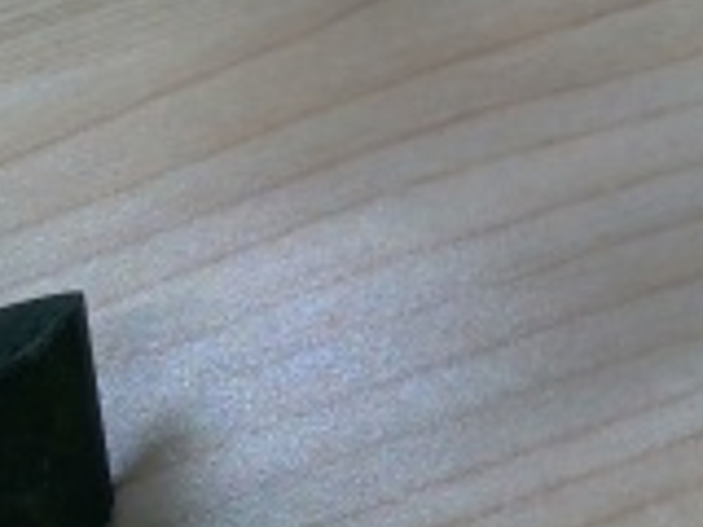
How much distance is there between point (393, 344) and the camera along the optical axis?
0.120 metres

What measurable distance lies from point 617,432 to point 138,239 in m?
0.067

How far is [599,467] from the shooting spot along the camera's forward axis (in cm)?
11.1

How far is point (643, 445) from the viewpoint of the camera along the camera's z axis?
4.38 inches

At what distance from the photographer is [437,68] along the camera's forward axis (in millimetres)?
139

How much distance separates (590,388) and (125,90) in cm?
7.8

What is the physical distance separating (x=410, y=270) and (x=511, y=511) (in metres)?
0.034

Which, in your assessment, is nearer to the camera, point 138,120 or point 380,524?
point 380,524

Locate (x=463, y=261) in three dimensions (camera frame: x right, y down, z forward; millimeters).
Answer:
(15, 0, 124)

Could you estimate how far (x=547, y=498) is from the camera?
110 millimetres

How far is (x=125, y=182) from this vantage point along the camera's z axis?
13.4cm

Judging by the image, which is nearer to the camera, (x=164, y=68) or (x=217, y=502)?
(x=217, y=502)

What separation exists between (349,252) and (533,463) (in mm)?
36

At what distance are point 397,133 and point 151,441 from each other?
5.3 centimetres

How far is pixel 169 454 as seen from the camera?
11.7 cm

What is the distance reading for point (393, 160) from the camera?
0.434ft

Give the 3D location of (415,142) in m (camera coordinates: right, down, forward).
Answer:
(0.009, -0.017, 0.133)

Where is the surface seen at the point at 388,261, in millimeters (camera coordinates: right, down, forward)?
(5, 0, 125)

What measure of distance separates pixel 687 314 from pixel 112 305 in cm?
7.4

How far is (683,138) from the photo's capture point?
13.0cm
